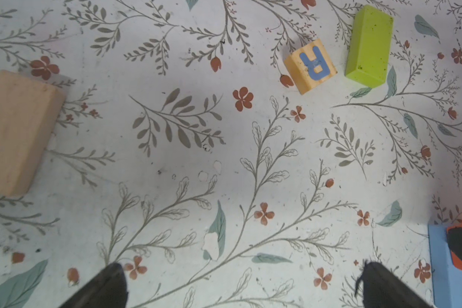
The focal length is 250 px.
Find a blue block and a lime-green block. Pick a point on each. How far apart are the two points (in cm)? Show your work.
Blue block: at (453, 283), depth ≈ 19.6 cm
Lime-green block: at (366, 69), depth ≈ 20.6 cm
Offset across the image ≈ 17.1 cm
Depth offset = 20.6 - 19.6 = 1.0 cm
Total distance = √(offset across the image² + depth offset²) = √(17.1² + 1.0²) = 17.1 cm
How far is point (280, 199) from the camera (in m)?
0.185
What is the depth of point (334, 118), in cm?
20.8
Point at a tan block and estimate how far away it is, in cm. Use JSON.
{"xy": [10, 132], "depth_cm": 13.5}
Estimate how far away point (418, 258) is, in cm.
20.8
